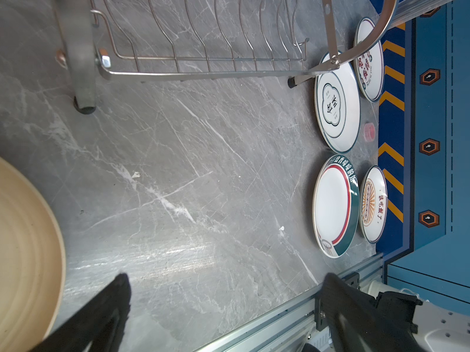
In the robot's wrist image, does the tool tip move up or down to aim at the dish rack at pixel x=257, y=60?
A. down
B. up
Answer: B.
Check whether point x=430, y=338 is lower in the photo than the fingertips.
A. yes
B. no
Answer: A.
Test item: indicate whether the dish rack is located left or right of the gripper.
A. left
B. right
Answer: B.
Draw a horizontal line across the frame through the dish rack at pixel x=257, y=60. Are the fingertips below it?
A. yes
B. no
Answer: A.
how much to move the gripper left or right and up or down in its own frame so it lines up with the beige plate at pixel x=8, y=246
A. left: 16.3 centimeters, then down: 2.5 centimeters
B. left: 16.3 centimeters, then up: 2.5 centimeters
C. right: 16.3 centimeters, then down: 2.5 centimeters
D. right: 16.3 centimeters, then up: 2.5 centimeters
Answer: A.
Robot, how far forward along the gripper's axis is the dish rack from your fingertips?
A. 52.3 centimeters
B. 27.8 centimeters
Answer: B.
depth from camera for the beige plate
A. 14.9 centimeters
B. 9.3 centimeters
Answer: A.
